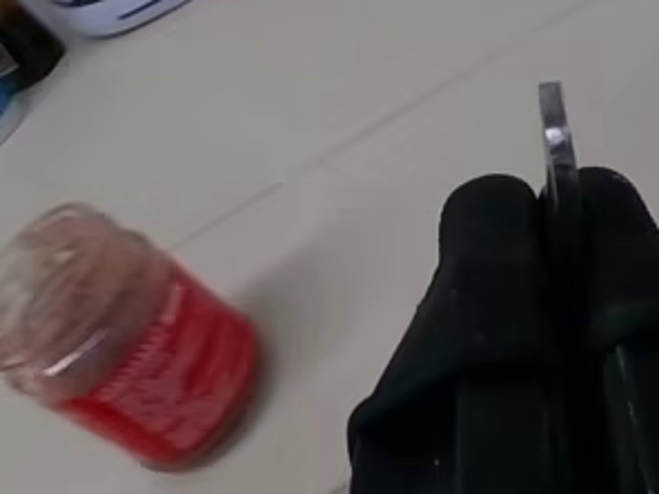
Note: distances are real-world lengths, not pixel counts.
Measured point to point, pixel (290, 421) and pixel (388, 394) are 22cm apart.
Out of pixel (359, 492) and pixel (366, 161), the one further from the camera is pixel (366, 161).
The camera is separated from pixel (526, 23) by 33cm.
